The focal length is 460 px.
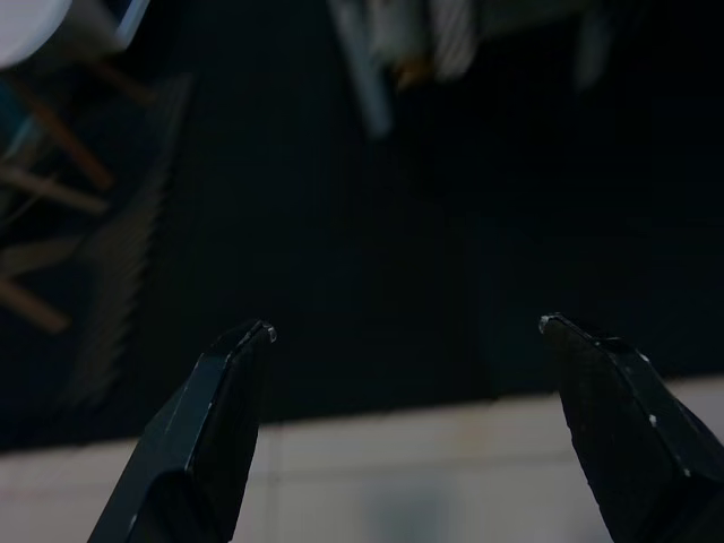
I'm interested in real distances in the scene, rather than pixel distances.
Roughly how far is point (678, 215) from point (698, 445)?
1.013 m

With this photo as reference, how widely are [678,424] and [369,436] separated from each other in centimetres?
79.6

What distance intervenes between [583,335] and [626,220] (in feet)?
3.121

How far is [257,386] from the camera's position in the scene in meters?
0.095

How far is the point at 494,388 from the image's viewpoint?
0.821 meters

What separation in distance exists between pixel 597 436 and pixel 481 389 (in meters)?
0.778

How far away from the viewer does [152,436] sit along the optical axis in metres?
0.070

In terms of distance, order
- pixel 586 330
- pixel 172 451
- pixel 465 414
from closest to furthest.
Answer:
pixel 172 451 < pixel 586 330 < pixel 465 414

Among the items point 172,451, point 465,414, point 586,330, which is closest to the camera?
point 172,451

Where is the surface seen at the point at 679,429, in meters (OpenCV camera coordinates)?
(0.047, 0.024, 0.069)

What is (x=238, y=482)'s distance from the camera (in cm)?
8.1

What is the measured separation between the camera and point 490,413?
802 millimetres

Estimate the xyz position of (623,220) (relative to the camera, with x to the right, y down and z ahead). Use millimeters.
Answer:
(510, -100, 911)

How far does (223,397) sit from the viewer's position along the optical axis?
0.251 feet

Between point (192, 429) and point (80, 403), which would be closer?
point (192, 429)

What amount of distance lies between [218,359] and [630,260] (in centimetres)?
94.6

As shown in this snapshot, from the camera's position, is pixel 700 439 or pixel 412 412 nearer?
pixel 700 439

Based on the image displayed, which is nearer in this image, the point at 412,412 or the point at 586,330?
the point at 586,330

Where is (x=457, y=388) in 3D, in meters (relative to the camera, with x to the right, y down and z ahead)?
(0.164, 0.213, 0.832)

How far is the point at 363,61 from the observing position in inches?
35.05

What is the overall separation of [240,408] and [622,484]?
0.220 feet

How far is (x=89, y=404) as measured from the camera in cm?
92.7

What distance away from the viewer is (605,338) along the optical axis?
87 millimetres
